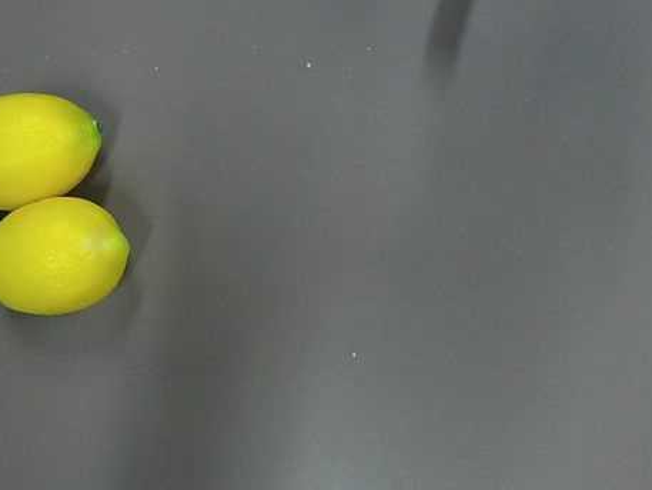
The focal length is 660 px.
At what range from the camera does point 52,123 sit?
370mm

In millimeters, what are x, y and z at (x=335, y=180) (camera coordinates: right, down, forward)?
(6, -38, 395)

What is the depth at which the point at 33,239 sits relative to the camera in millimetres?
353

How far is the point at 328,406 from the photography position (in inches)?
15.06

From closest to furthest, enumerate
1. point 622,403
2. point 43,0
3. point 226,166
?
point 622,403, point 226,166, point 43,0

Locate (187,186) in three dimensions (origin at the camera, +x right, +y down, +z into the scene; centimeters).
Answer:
(-8.6, -3.6, 40.6)

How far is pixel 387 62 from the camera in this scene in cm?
39.7

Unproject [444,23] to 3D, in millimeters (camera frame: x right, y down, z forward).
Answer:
(70, -131, 395)

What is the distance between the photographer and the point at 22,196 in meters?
0.372

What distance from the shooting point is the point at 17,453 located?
1.326ft

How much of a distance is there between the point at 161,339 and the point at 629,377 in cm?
26.7

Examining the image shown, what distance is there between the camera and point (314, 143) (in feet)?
1.307

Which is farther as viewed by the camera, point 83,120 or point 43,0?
point 43,0

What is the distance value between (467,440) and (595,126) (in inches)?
7.50

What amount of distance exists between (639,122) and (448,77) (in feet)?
0.355

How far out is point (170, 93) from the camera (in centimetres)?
41.4

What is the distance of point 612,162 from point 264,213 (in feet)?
0.657

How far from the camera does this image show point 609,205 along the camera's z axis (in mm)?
373

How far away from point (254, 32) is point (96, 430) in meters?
0.265

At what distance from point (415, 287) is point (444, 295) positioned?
1.7 cm

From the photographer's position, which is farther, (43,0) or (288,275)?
(43,0)

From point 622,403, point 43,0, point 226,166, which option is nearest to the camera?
point 622,403
